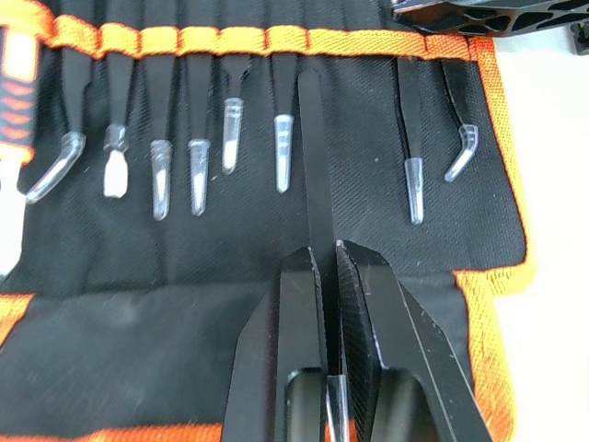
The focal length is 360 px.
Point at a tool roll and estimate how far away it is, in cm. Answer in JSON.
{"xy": [127, 306], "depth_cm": 10.7}
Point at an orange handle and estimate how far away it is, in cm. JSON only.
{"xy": [19, 74], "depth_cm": 11.3}
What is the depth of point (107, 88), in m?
0.121
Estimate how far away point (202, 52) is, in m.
0.127
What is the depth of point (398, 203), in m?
0.124
